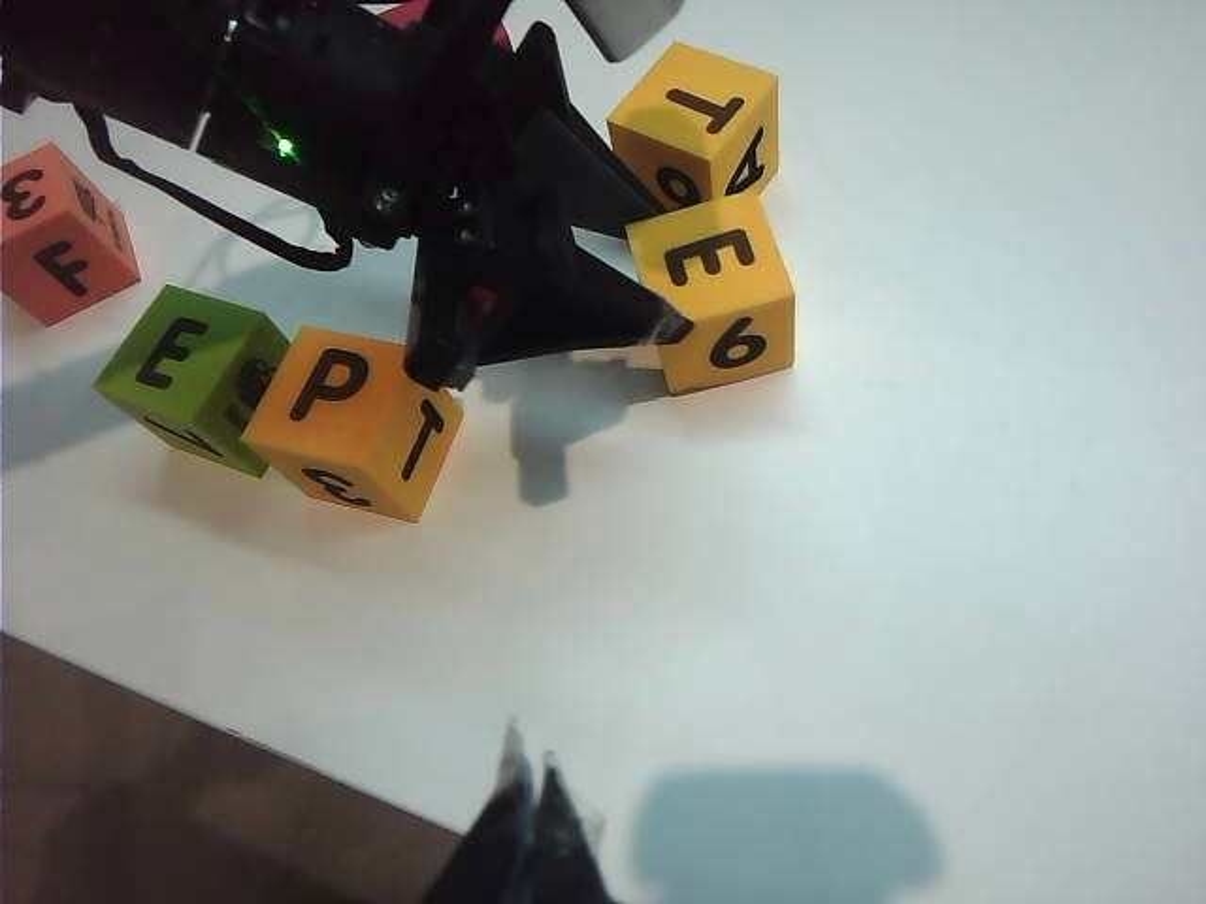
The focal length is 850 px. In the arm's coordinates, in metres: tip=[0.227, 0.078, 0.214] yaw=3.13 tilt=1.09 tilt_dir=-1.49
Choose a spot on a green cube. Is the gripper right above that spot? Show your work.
Green cube: pixel (191, 371)
Where the gripper would land: (693, 892)
Offset right in the image ≈ -0.178 m
Offset up in the image ≈ 0.168 m
Image right, in the arm's axes = (cos(yaw), sin(yaw)) = (cos(3.13), sin(3.13)) = (-1.000, 0.012)
Image up, in the arm's axes = (-sin(yaw), cos(yaw)) = (-0.012, -1.000)
Move = offset right × image right + offset up × image up = -0.178 × (-1.000, 0.012) + 0.168 × (-0.012, -1.000) = (0.176, -0.170) m
Target = tip + move = (0.227, 0.078) + (0.176, -0.170) = (0.403, -0.092) m
Length of the move = √(0.176² + (-0.170)²) = 0.245 m
Lined up (within 0.02 m)? 0.245 ≥ 0.02, so no
